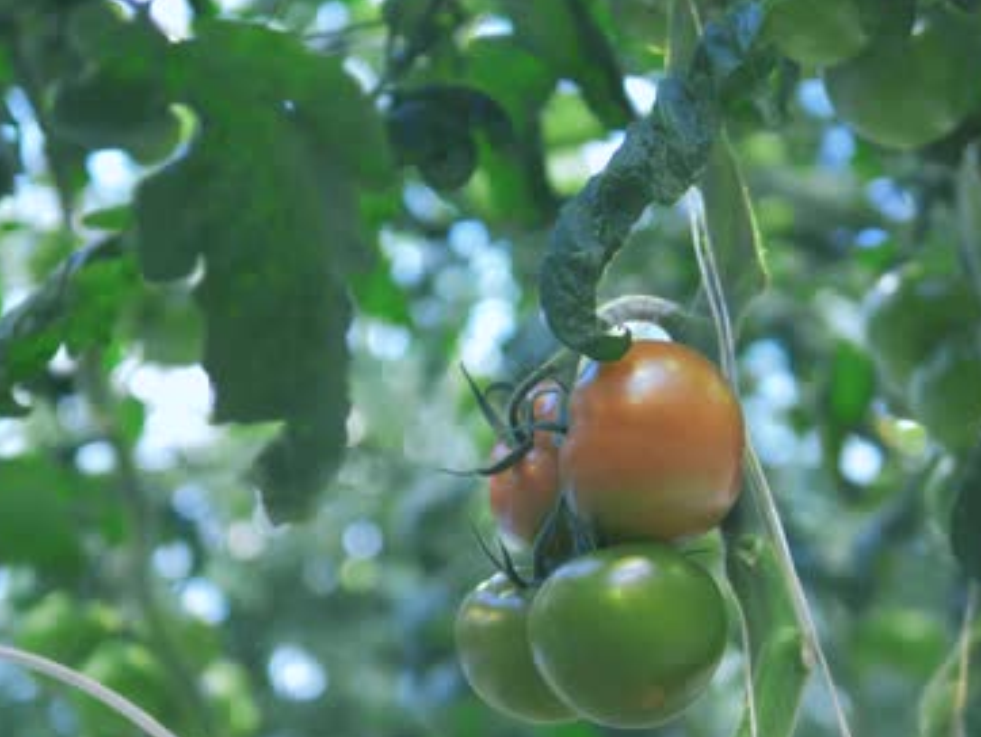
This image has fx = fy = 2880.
<question>Jaw opening for the green unripe tomato near (630, 632) (millimeters)? Digits only.</question>
<answer>68</answer>
<question>I'd like the real length of the green leaf near (269, 239), please. Measure in millimeters. Digits only.</question>
<answer>192</answer>
<question>will need to grip the red ripe tomato near (654, 443), how wide is it
Measure in millimeters. Digits only.</question>
<answer>70</answer>
<question>Is the green leaf near (269, 239) more than 36 mm in width?</question>
<answer>yes</answer>
<question>Please estimate the real-world length of the cluster of tomato near (608, 543), taking its longest visible dimension. Measure in millimeters. Digits only.</question>
<answer>139</answer>
